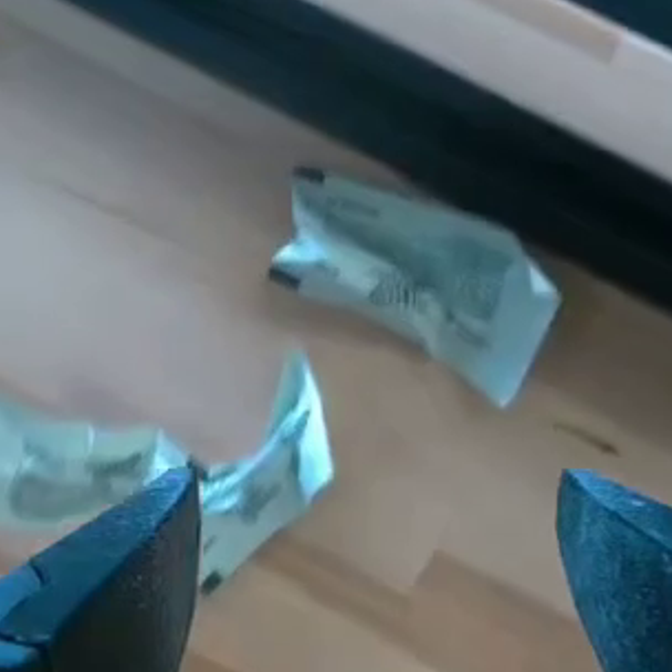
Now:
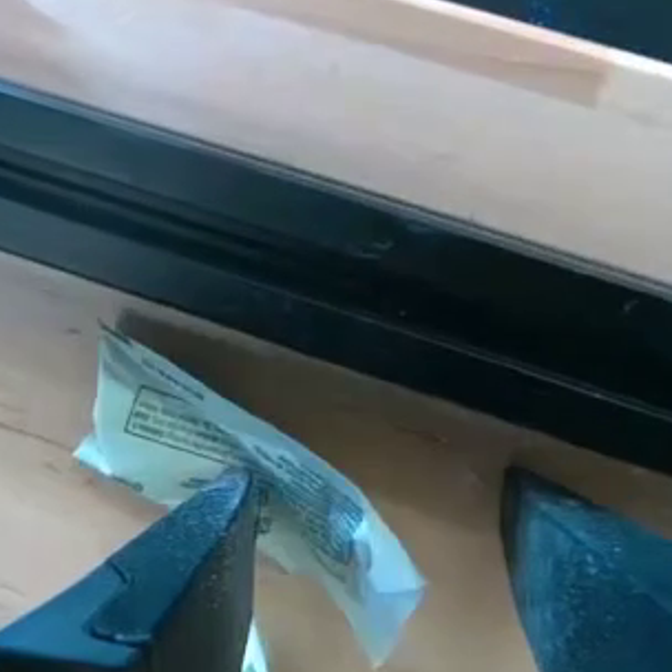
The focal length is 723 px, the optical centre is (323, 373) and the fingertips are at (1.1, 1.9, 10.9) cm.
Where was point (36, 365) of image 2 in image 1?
[238, 201]
